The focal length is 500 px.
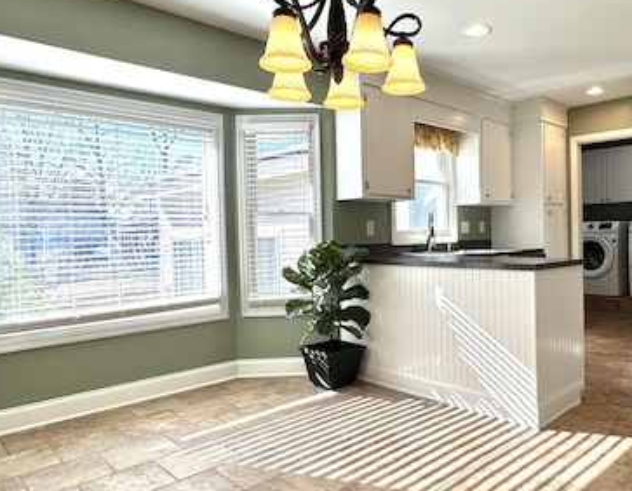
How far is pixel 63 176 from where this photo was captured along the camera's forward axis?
3397mm

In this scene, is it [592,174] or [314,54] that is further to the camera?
[592,174]

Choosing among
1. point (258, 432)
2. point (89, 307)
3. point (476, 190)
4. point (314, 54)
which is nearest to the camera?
point (314, 54)

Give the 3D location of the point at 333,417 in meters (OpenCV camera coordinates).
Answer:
(0.13, 1.04, 3.06)

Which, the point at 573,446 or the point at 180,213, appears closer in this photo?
the point at 573,446

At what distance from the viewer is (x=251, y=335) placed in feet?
13.3

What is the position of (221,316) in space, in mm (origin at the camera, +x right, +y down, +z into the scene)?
(-681, 538, 3997)

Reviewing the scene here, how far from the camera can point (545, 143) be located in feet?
15.8

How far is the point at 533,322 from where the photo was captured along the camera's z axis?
2.65 m

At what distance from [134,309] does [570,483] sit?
2.90 m

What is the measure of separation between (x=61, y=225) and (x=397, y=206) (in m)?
2.50

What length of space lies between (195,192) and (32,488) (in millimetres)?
2083

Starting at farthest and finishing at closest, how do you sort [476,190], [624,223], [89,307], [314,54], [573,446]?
[624,223] > [476,190] > [89,307] > [573,446] > [314,54]

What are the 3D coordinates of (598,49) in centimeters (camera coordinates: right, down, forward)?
(213, -148, 344)

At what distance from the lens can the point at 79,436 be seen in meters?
3.11

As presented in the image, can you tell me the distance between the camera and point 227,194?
4.00m

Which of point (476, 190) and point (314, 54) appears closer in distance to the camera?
point (314, 54)

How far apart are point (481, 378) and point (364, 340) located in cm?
105

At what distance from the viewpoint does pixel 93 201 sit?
11.5 feet

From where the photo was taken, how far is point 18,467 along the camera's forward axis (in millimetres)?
2749

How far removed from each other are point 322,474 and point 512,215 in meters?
3.62

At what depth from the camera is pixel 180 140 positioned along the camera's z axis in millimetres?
3840

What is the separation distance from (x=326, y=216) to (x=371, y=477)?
2144 mm
